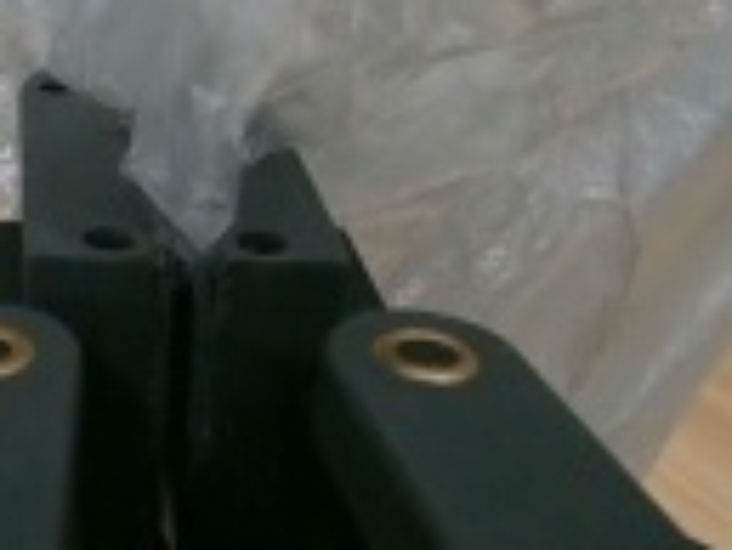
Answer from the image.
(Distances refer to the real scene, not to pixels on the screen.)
Prompt: Can you estimate how far the point at <371, 14> is from the point at <286, 314>? No need to be exact. Reply in plain English.
Response: That's roughly 1 inch.

Prompt: Judging by depth only, is the point at <371, 14> nearer to the viewer than the point at <541, 439>? Answer yes or no.
Response: No.

Prompt: what depth is the point at <173, 303> at
No need to be exact. Reply in plain English.
Response: Maybe 3 inches.

Prompt: From where this photo was taken, how far away is the point at <269, 212>? No need to be exact. Reply in plain English.
Response: Its depth is about 3 inches.

